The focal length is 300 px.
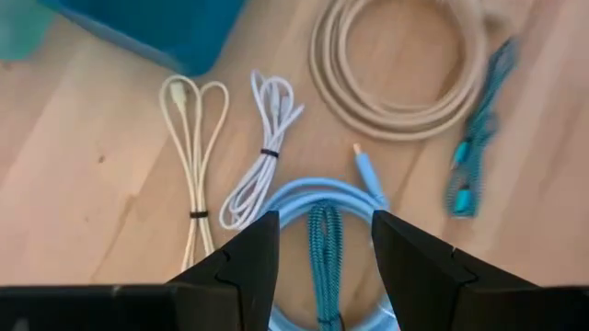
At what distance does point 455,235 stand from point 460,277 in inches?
8.32

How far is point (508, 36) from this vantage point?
0.260m

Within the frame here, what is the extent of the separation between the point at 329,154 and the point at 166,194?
0.132 metres

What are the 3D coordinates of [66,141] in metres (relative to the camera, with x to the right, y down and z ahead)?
(-0.178, -0.021, 0.228)

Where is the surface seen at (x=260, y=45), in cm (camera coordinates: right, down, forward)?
(-2.9, -10.1, 24.3)

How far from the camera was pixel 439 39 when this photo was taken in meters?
0.255

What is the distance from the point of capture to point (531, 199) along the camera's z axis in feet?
0.829

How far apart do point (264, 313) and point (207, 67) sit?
0.651 ft

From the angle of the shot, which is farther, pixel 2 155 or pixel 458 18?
pixel 458 18

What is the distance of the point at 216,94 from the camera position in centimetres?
23.8

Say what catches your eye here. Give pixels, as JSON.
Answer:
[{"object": "teal cable", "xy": [323, 247]}]

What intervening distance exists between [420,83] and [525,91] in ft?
0.316

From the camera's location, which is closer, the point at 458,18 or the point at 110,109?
the point at 110,109

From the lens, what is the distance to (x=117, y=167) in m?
0.229

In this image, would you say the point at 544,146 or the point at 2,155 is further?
the point at 544,146

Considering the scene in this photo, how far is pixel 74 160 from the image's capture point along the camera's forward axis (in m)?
0.227

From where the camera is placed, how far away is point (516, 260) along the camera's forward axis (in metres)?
0.248

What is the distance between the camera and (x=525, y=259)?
0.817ft
